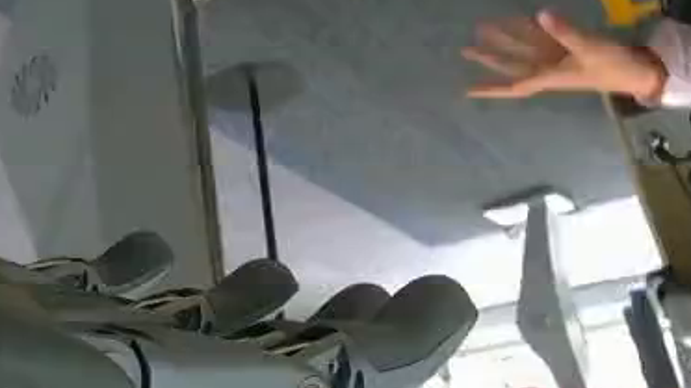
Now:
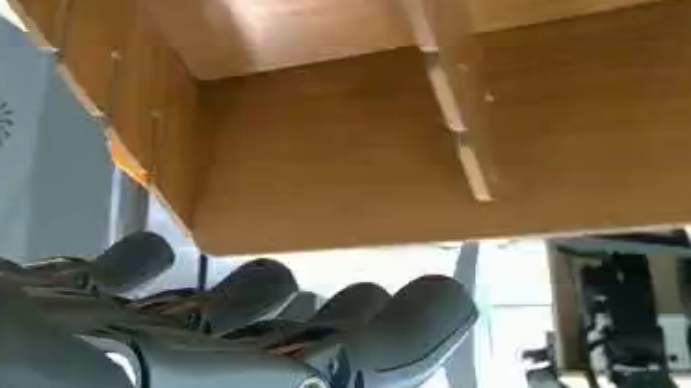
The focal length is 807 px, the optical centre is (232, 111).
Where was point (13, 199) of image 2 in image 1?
[74, 150]
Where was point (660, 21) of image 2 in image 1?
out of view
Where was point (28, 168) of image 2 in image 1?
[85, 113]
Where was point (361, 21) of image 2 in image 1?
out of view
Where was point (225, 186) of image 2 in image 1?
out of view
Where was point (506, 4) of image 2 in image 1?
out of view
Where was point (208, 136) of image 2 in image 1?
out of view
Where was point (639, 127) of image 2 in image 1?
out of view
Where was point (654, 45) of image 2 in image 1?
out of view
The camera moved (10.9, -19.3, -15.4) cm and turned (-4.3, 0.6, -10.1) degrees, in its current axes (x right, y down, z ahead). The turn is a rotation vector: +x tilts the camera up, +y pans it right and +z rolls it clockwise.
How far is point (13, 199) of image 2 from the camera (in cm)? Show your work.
Match in image 1: (74, 150)
Lens distortion: small
Corrected for the turn = (74, 150) rotated by (4.3, -0.6, 10.1) degrees = (66, 61)
Disparity in y = 61 - 199 = -138 px
Pixels from centre = 61 - 111 = -50 px
Depth = (focal length × move down - pixels from centre × move ahead) / disparity = (807 × (-19.3) - (-50) × (-15.4)) / (-138) = (-15575.1 - 770) / (-138) = -16345.1 / (-138) = 118.4 cm
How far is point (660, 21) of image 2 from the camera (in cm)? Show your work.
Match in image 1: out of view, so can't triangulate
Depth by eye ≈ 21.8 cm
